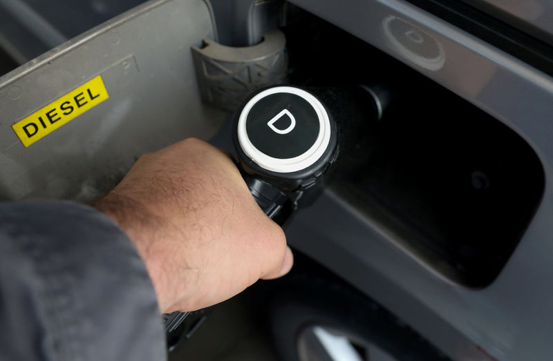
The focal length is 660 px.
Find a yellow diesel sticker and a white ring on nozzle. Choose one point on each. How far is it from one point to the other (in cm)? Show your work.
Yellow diesel sticker: pixel (61, 111), depth ≈ 49.3 cm
White ring on nozzle: pixel (287, 161), depth ≈ 47.8 cm
Offset across the image ≈ 17.3 cm
Depth offset = 49.3 - 47.8 = 1.5 cm
Straight-line distance = sqrt(offset across the image^2 + depth offset^2) = sqrt(17.3^2 + 1.5^2) = 17.4 cm
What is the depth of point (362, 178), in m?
0.625
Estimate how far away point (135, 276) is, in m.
0.391
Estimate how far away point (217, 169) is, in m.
0.496
